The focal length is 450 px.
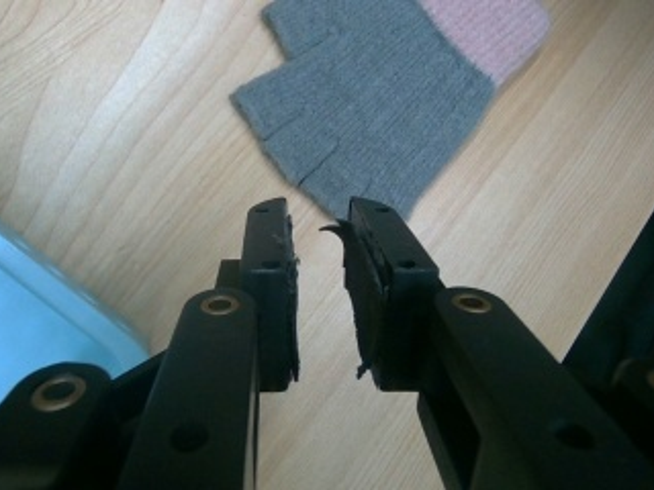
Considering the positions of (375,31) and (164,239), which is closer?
(164,239)

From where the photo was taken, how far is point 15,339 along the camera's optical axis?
160 millimetres

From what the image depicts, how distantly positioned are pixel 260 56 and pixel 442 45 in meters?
0.085

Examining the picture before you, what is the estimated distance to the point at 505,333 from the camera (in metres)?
0.070

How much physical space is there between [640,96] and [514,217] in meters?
0.109

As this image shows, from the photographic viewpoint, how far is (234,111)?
0.637 ft

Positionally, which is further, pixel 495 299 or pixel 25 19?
pixel 25 19

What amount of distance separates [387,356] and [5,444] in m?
0.062

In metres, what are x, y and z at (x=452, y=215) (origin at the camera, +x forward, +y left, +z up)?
(0.217, -0.059, 0.014)

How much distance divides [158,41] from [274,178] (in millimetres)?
79

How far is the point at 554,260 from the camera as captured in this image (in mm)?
230

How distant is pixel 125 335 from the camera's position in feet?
0.313

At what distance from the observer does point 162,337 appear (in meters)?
0.175

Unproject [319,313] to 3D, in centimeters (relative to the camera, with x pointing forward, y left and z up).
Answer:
(19.5, 0.4, -3.0)

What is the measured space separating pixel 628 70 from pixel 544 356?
25.8cm

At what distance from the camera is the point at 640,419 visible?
0.201 ft

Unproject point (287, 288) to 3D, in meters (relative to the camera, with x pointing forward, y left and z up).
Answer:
(0.085, 0.008, -0.008)

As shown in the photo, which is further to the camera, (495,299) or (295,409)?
(295,409)

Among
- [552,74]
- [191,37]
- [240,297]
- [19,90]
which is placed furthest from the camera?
[552,74]

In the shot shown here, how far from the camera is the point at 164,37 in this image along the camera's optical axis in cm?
19.0

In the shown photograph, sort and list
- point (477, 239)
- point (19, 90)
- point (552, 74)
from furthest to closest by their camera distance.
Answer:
point (552, 74) → point (477, 239) → point (19, 90)

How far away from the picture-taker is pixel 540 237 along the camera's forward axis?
0.751 ft
